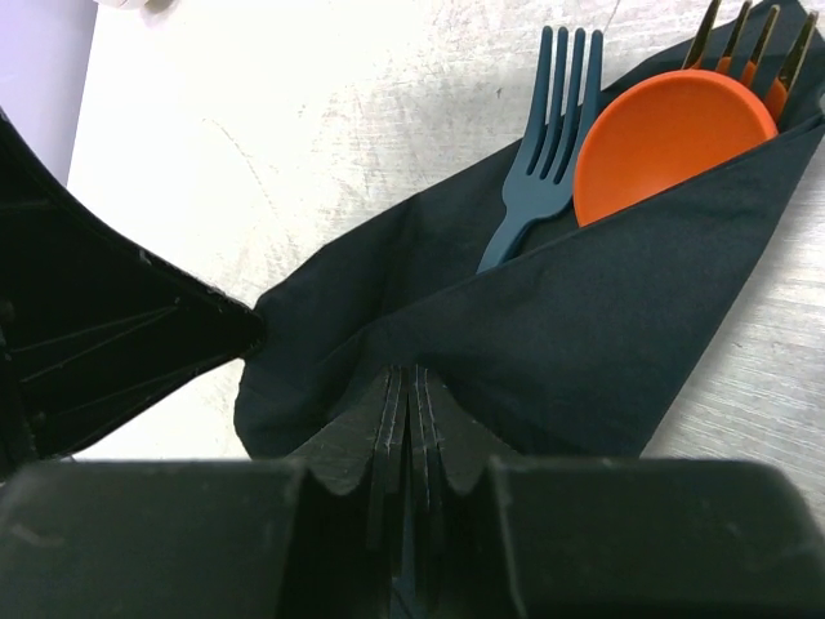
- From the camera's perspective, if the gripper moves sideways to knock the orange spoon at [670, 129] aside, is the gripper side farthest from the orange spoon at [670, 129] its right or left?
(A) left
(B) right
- (A) left
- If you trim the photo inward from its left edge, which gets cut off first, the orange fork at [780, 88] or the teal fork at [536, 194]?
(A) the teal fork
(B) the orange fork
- (A) the teal fork
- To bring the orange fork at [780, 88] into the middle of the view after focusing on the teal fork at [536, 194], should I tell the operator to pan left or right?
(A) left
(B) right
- (B) right
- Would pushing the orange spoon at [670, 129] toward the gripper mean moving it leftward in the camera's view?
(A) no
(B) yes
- (B) yes
